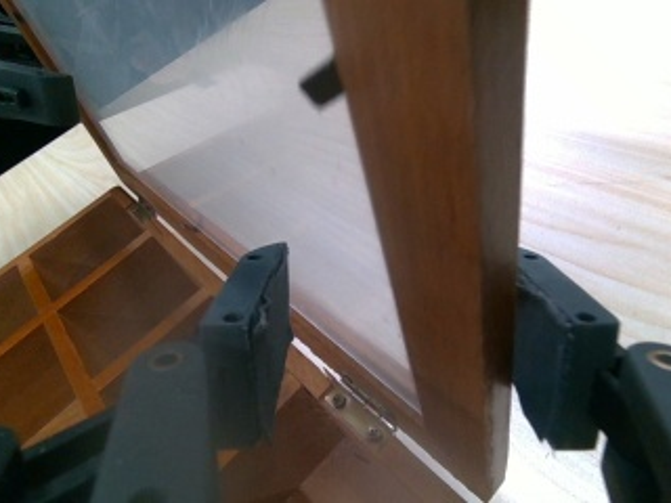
3D dist the surface at 628,84 to the surface at 166,447 - 32 centimeters
additional distance the surface at 607,63 beyond the surface at 181,430 - 24 centimeters
less depth (the surface at 628,84 vs the surface at 166,447) - The surface at 166,447
